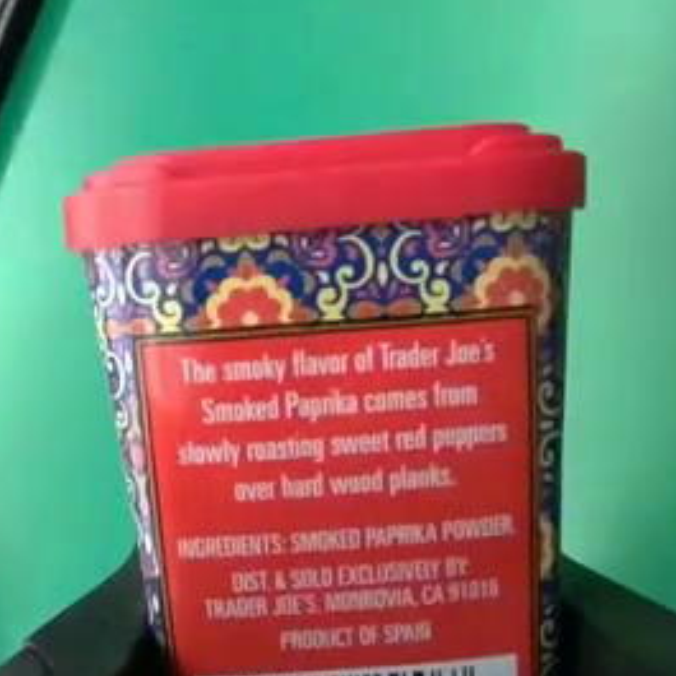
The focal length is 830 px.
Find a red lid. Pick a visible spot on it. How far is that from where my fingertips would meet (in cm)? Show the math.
Where the fingertips would meet: at (341, 583), depth ≈ 11.0 cm
Red lid: at (457, 172), depth ≈ 6.5 cm
Ahead = object depth − fingertip depth = 6.5 − 11.0 = -4.5 cm
Right of the fingertips ≈ 0.5 cm
Down from the fingertips ≈ -4.0 cm
Straight-line distance = √(ahead² + right² + down²) = √((-4.5)² + 0.5² + (-4.0)²) = 6.0 cm
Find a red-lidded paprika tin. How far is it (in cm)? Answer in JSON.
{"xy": [327, 276], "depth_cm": 6.8}
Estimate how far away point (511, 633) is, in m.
0.074
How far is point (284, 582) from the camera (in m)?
0.072
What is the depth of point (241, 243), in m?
0.067
